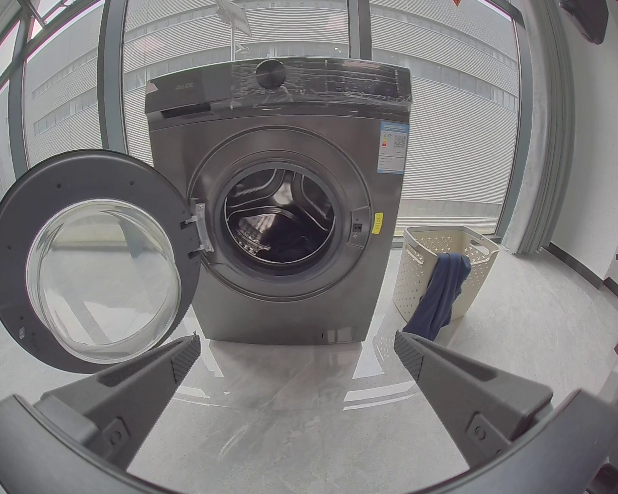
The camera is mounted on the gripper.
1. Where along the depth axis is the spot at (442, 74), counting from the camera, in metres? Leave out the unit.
0.908
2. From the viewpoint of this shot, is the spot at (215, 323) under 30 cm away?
No.
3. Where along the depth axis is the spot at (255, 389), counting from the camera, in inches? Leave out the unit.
21.6
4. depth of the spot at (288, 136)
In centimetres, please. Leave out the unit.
38.0
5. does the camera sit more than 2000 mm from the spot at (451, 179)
No.
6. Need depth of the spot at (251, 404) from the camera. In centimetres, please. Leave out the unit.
50.5
